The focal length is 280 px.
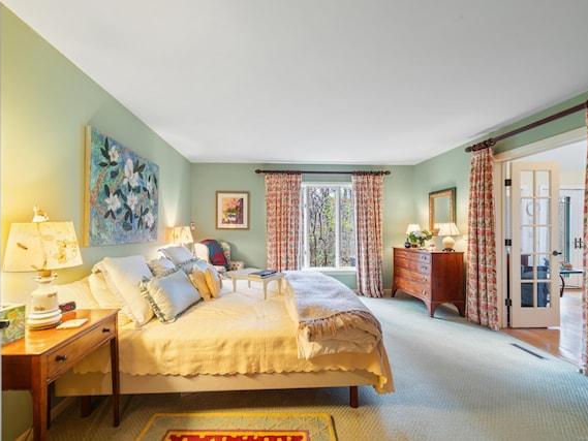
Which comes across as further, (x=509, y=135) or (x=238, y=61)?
(x=509, y=135)

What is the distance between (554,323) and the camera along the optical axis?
3.63 m

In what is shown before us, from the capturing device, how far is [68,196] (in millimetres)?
1922

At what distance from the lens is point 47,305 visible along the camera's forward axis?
1.39 m

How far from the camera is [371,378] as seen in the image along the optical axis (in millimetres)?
2011

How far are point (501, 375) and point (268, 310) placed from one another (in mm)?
2130

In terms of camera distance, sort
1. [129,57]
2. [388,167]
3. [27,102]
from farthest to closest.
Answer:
[388,167], [129,57], [27,102]

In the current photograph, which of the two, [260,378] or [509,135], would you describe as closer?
[260,378]

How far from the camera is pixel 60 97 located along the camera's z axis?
1.83 m

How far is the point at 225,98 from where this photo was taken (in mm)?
2538

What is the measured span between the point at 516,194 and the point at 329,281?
265 centimetres

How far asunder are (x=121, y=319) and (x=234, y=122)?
2.26 meters

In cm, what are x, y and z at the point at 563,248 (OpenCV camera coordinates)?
(553, 58, 597)

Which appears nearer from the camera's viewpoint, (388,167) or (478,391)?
(478,391)

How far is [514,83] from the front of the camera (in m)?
2.42

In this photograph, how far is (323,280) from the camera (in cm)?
300

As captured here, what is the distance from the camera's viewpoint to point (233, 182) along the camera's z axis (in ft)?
16.7

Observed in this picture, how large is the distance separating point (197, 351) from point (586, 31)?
3.23 m

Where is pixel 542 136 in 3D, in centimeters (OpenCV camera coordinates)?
(258, -88, 302)

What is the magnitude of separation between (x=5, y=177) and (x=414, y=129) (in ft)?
12.5

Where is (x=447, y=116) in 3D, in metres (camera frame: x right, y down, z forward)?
(1.67, -1.14, 3.11)

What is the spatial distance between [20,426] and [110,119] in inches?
90.3

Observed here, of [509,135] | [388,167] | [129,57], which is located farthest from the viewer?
[388,167]
